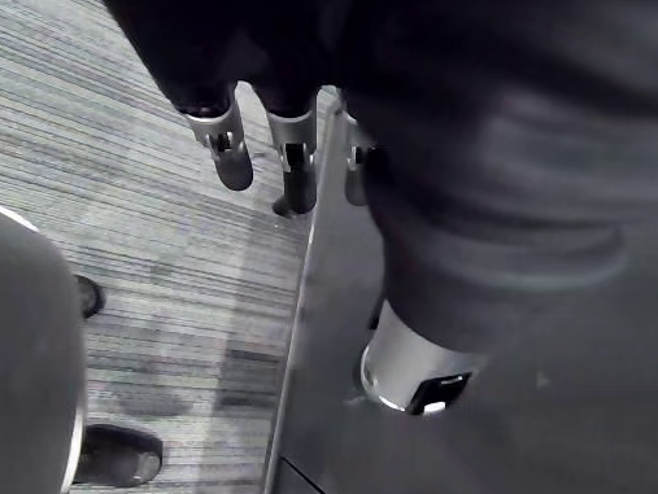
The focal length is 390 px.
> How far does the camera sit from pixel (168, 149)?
It's about 24.3in away.
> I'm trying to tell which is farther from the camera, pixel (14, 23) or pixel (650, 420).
Probably pixel (14, 23).
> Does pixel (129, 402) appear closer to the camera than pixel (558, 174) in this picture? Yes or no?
No.
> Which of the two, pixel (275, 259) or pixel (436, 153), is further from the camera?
That would be pixel (275, 259).
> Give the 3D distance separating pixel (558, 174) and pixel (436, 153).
I get 0.7in.
